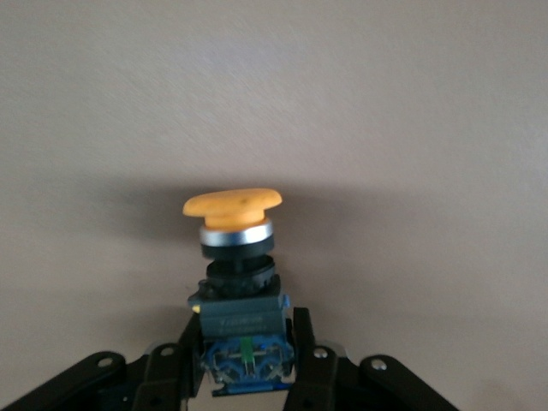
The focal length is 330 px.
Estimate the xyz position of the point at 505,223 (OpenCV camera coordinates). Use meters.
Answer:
(0.119, 0.008, 0.171)

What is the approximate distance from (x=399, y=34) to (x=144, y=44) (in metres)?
0.117

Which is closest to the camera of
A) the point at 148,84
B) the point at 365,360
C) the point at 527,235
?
the point at 365,360

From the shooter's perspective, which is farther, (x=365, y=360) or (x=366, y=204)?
(x=366, y=204)

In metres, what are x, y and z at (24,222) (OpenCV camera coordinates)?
(-0.120, 0.007, 0.157)

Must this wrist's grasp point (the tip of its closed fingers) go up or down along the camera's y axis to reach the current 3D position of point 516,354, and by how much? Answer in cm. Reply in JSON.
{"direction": "down", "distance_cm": 2.3}

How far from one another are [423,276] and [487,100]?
0.306 ft

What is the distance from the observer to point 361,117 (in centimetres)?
15.8

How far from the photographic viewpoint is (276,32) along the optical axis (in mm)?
150

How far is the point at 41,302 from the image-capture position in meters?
0.163

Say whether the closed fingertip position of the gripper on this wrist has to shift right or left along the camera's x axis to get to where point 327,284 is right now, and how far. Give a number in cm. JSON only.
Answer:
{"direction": "right", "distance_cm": 3.7}

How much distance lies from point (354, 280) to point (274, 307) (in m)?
0.061

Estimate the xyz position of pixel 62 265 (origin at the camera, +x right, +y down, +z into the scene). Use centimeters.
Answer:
(-10.5, 2.9, 16.1)

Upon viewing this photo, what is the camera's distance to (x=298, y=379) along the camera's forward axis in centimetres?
9.9

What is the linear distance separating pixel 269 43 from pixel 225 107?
0.115 ft

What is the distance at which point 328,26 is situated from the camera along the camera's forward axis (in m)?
0.151

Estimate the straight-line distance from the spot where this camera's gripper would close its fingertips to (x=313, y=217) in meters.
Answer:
0.062

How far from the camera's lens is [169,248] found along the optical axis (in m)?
0.163

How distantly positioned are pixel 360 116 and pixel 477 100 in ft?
0.191

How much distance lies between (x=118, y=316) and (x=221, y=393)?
0.071 meters

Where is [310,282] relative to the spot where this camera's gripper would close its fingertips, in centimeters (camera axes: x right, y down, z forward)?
(2.8, -2.1, 0.6)

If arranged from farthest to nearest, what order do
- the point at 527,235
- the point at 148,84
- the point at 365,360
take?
the point at 527,235
the point at 148,84
the point at 365,360

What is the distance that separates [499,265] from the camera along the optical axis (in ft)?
0.572

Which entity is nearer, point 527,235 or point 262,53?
point 262,53

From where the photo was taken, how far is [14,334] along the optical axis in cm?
16.5

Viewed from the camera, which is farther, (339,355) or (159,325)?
(159,325)

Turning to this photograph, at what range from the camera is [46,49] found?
146mm
